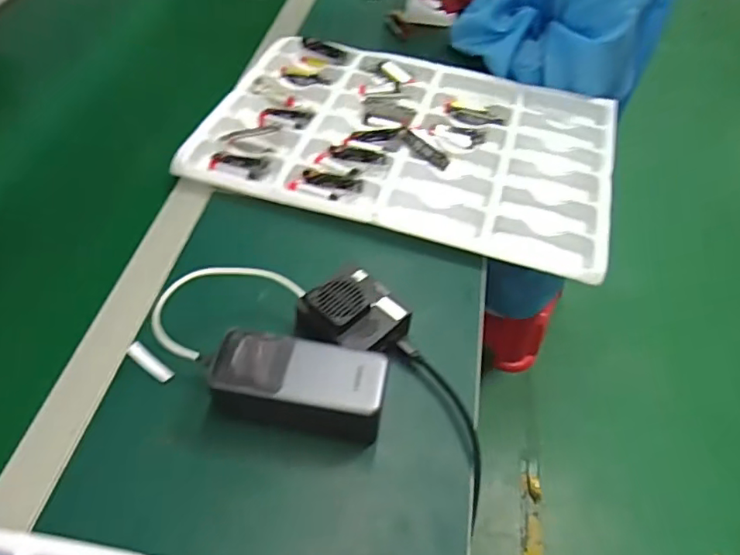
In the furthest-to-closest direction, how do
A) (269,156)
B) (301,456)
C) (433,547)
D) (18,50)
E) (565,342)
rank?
(565,342), (18,50), (269,156), (301,456), (433,547)

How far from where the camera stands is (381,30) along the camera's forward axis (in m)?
0.839

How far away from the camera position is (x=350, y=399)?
411mm

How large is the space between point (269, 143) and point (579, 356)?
2.067 m

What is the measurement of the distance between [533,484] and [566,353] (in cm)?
136.7

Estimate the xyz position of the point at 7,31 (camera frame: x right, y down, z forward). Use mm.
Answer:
(-526, -357, 818)

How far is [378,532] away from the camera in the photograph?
0.398 metres

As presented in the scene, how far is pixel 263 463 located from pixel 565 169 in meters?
0.451

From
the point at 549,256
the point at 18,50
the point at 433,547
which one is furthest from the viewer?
the point at 18,50

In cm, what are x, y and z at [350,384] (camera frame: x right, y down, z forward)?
(-1.4, 7.8, 41.7)

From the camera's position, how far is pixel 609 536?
119.6 cm

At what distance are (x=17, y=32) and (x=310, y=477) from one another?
79.7 cm

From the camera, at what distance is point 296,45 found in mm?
766

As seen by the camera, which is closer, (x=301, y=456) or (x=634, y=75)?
(x=301, y=456)

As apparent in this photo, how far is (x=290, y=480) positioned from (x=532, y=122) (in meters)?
0.505

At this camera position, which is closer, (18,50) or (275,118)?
(275,118)

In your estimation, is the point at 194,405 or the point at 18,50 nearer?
the point at 194,405

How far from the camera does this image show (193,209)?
1.906ft

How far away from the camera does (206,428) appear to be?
1.455 ft

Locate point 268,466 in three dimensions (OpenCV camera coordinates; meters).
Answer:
(-0.078, 0.145, 0.435)

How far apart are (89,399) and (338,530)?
222mm

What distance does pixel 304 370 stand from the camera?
0.421 m

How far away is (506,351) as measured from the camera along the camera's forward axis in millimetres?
1349
